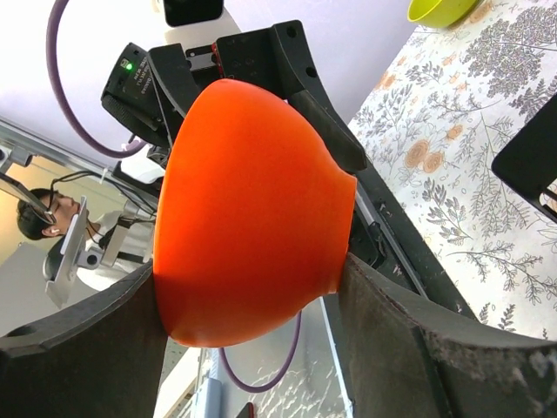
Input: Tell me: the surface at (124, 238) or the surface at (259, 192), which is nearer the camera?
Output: The surface at (259, 192)
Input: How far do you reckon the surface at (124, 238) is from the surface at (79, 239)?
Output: Approximately 0.113 m
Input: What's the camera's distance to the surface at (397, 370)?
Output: Approximately 0.085 m
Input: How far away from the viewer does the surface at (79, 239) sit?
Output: Approximately 0.756 m
